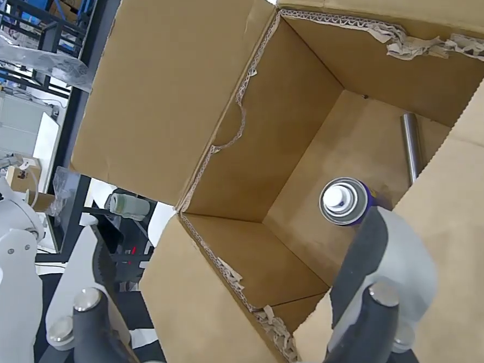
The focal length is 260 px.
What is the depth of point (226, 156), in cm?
30.3
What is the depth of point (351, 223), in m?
0.23
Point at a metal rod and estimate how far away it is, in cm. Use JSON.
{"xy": [410, 145], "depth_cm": 27.4}
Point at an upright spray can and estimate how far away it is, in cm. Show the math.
Location: (343, 201)
Opposite edges: (322, 213), (371, 189)
Size in the image = sqrt((371 - 322)**2 + (213 - 189)**2) = 55 px
Physical size ~ 4.7 cm
Depth = focal length * physical size / size in the image = 260 * 4.7 / 55 = 22.2 cm
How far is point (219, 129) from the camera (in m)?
0.28
